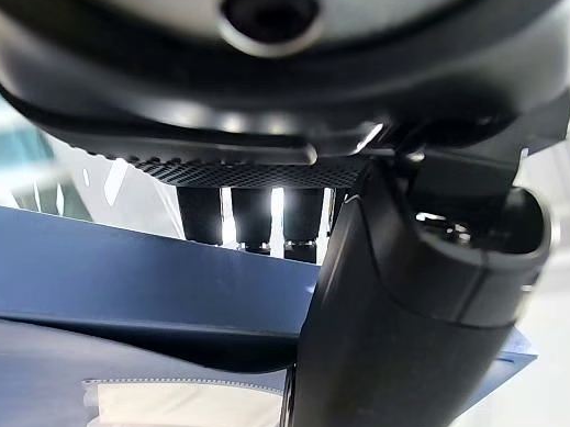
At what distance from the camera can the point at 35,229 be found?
0.336 ft

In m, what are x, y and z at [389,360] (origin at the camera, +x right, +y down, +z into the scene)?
(0.019, 0.027, 0.059)

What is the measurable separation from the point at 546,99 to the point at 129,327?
10.6cm

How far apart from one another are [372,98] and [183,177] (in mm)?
57

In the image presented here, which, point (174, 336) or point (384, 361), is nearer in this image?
point (384, 361)

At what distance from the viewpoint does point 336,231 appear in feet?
0.231

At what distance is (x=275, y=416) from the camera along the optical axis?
4.80 inches

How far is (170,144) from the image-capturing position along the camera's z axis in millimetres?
66

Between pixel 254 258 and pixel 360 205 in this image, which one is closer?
pixel 360 205

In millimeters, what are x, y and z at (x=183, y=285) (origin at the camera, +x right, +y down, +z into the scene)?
(-30, 22, 98)

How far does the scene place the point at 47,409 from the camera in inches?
4.58

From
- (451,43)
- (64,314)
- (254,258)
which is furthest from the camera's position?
(254,258)

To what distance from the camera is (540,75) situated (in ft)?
0.169

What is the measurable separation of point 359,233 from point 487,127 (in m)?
0.026

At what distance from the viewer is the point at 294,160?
2.69 inches

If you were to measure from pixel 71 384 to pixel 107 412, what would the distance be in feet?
0.075

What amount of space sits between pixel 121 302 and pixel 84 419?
71 mm

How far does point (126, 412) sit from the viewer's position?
0.121m

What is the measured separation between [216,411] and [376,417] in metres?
0.079

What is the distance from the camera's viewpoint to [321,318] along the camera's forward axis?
0.241 ft

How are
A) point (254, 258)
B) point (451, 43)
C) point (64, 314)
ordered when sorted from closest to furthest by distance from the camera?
point (451, 43)
point (64, 314)
point (254, 258)

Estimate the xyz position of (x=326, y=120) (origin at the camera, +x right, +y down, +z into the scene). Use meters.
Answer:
(0.007, -0.016, 0.060)
